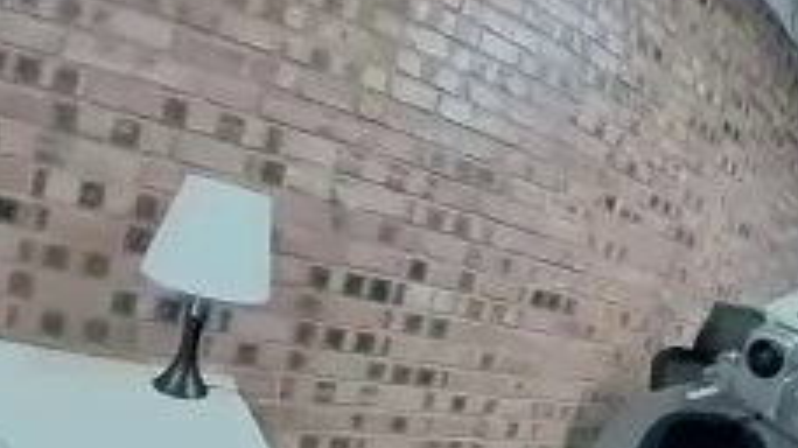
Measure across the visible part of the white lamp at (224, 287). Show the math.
Real size ≈ 16.0 cm
Edges: (162, 287), (267, 287)
Size in pixels = 267 - 162 = 105 px
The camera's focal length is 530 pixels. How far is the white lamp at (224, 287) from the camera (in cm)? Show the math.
Depth = focal length * real size / size in pixels = 530 * 16.0 / 105 = 80.8 cm
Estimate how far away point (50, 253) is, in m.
0.830
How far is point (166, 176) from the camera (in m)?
0.889
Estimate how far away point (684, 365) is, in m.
1.210
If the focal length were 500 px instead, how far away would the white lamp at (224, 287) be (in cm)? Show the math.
Depth = focal length * real size / size in pixels = 500 * 16.0 / 105 = 76.2 cm
